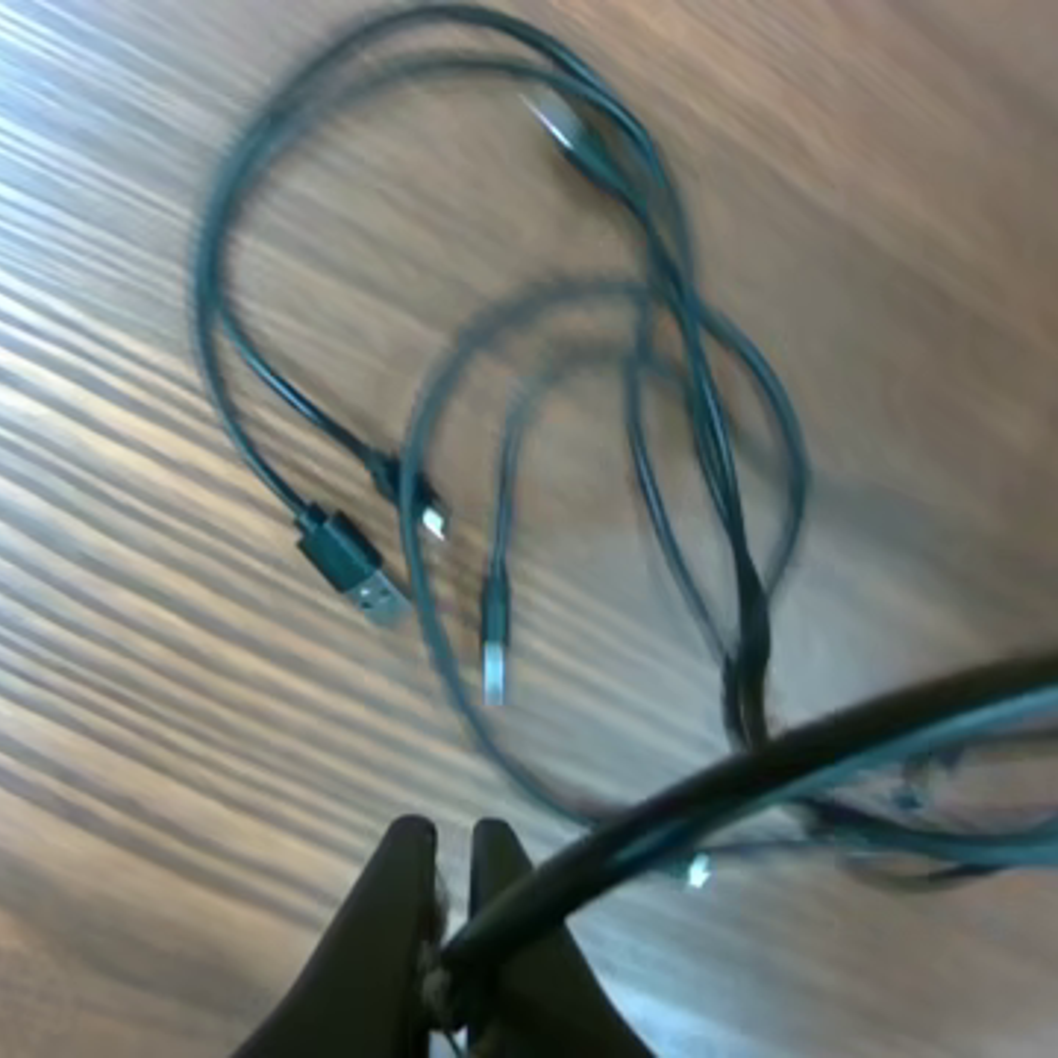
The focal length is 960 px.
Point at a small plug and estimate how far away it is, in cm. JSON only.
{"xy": [345, 556], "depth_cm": 23.6}
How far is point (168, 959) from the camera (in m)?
0.248
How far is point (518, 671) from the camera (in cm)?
25.6
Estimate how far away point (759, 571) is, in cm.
26.7
